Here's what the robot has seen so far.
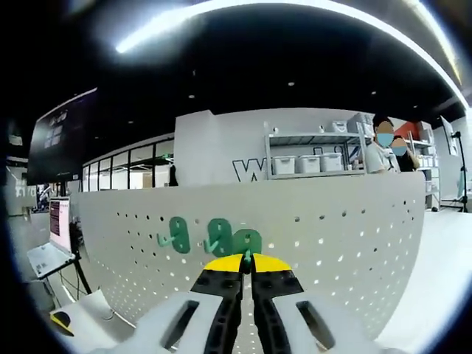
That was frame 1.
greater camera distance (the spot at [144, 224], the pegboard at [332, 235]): the spot at [144, 224]
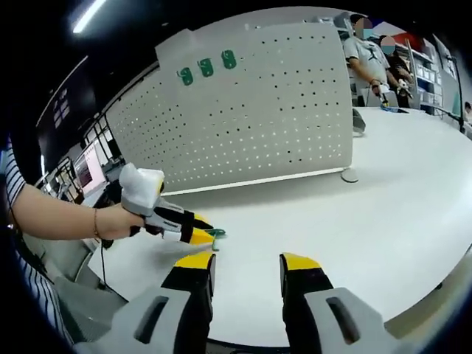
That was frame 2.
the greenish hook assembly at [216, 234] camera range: 0.297 m
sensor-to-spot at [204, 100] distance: 0.309 m
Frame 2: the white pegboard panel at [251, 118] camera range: 0.321 m
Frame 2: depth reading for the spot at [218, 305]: 0.180 m
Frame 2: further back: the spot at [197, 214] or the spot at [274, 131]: the spot at [197, 214]
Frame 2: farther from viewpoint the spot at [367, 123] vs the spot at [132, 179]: the spot at [367, 123]
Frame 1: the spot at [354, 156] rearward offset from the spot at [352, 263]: 2.257 m
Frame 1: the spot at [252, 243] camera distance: 0.133 m
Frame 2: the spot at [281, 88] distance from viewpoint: 0.273 m
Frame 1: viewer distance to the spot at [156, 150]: 3.522 m
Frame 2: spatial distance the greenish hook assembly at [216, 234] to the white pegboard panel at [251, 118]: 0.254 m
